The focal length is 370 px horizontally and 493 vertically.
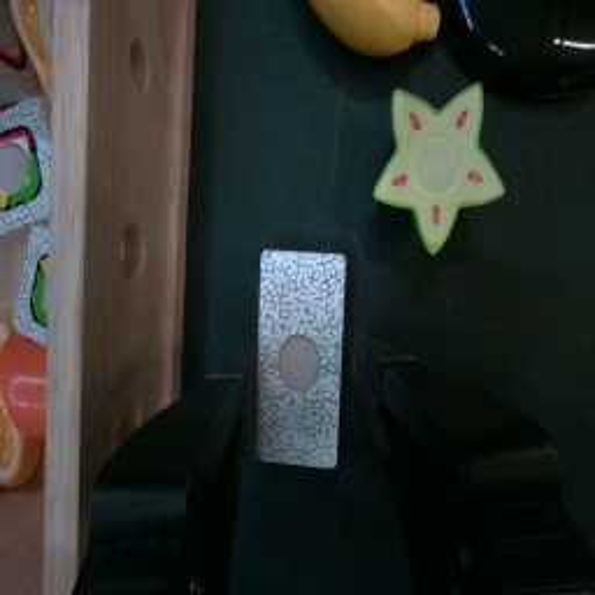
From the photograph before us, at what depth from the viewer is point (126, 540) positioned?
69 millimetres

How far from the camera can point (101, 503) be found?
69mm

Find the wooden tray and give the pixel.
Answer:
(131,235)

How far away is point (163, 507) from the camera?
6.9 cm

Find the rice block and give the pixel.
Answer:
[303,356]
